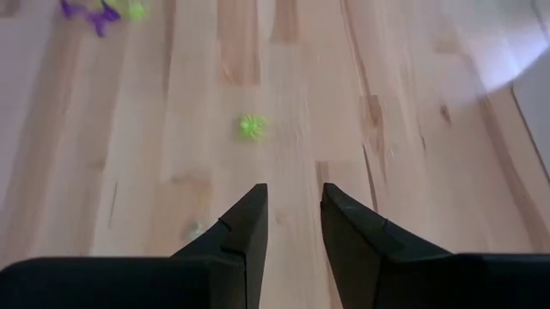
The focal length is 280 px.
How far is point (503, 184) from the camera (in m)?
0.235
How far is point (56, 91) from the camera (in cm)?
25.6
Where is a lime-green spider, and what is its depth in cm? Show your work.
Location: (253, 123)
Edge pixels: (240, 127), (263, 127)
Apparent size = 263 - 240 = 23 px
Physical size ~ 2.0 cm
Depth = focal length * physical size / apparent size = 280 * 2.0 / 23 = 24.3 cm
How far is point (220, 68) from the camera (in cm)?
27.0
